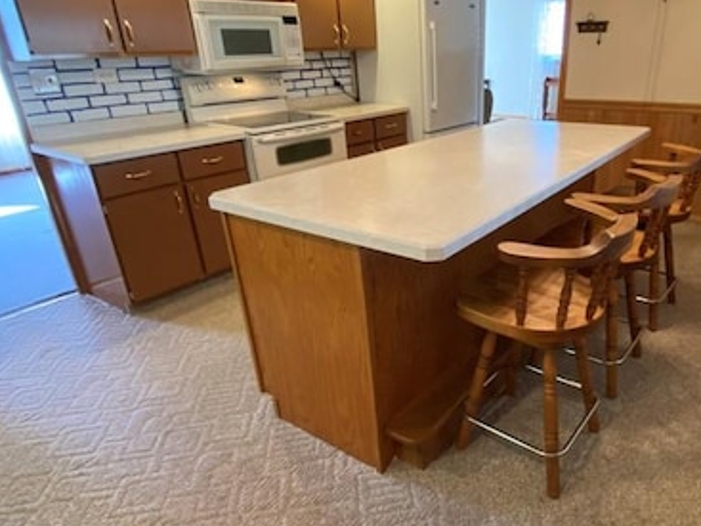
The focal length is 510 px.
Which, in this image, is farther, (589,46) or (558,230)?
(589,46)

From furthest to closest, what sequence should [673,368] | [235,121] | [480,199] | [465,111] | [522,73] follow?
1. [522,73]
2. [465,111]
3. [235,121]
4. [673,368]
5. [480,199]

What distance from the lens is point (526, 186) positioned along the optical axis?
5.40 feet

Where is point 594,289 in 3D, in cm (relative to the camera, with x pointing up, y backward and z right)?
(-8, -138, 72)

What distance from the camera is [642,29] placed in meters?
3.69

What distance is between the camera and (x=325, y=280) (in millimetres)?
1585

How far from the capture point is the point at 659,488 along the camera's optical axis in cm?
148

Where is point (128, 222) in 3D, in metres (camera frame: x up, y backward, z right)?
(0.21, -3.02, -1.13)

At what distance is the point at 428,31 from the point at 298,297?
125 inches

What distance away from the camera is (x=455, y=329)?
6.20 ft

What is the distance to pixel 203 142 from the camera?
3193 mm

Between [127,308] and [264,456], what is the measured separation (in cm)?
163

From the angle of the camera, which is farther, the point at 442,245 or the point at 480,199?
the point at 480,199

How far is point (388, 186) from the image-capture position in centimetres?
176

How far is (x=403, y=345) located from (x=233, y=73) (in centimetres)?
287

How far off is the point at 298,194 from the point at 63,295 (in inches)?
94.8

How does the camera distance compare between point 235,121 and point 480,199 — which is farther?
point 235,121

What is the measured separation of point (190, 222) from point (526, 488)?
96.1 inches

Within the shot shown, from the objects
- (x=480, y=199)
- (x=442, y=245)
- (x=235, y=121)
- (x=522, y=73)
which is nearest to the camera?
(x=442, y=245)

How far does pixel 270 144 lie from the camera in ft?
11.2

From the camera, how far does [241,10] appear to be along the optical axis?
11.6 feet

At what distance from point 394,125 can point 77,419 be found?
3.05 metres

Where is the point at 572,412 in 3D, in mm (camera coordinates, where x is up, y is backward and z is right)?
(-590, -1863, 876)
